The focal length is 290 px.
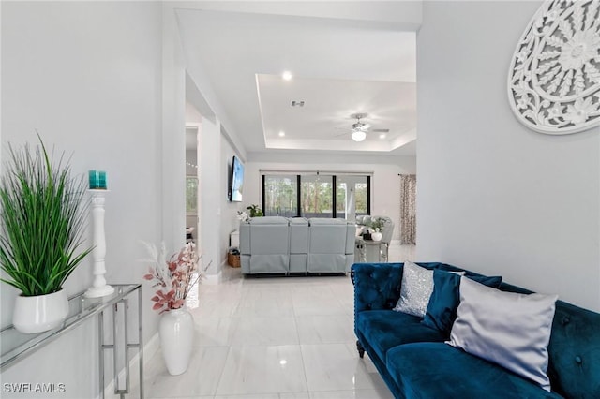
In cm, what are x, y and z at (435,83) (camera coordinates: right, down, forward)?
(113, -96, 239)

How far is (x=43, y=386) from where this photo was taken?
120cm

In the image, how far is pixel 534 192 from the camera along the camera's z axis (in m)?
1.50

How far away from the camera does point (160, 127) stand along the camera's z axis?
2.40 meters

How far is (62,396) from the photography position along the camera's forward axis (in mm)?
1298

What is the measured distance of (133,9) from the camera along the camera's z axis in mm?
1941

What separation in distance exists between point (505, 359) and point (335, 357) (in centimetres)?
127

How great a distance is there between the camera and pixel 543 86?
1469 mm

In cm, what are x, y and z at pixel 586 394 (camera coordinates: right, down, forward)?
(107, 73, 107)

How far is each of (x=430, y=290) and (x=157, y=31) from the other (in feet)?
9.27

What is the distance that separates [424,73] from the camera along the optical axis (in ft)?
8.41

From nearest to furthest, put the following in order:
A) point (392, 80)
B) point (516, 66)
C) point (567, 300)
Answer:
point (567, 300) < point (516, 66) < point (392, 80)

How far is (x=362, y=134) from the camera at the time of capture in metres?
5.70

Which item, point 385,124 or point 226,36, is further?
point 385,124

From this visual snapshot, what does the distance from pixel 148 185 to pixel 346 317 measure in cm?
226

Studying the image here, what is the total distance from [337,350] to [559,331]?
1512mm

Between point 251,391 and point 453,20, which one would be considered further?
point 453,20

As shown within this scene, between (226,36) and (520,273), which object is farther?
(226,36)

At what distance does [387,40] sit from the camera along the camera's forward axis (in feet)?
9.27

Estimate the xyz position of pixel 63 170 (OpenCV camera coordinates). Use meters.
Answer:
(-1.09, -0.13, 1.33)

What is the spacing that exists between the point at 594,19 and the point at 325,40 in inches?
79.7

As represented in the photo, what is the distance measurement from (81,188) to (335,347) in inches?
82.9

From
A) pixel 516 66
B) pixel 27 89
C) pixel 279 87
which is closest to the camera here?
pixel 27 89
